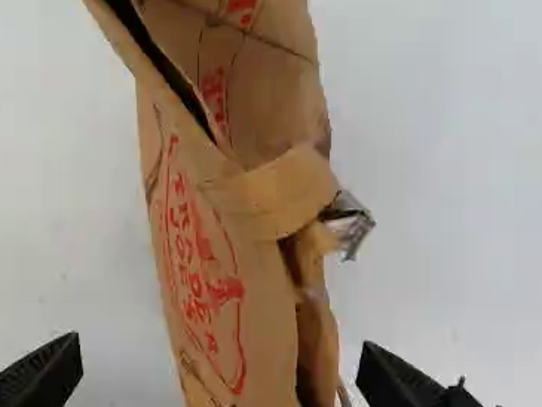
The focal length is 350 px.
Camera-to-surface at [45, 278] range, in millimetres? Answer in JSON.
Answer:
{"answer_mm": 420}
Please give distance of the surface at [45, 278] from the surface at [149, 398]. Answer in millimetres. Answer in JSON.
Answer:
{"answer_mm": 226}
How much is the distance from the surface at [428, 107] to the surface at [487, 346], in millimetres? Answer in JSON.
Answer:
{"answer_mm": 319}
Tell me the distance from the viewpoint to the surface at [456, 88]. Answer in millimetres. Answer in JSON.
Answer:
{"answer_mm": 443}
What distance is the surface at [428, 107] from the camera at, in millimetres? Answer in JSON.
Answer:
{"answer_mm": 442}
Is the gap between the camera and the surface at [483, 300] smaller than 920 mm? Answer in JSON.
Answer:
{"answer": true}
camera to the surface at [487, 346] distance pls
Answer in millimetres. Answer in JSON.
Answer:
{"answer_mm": 489}
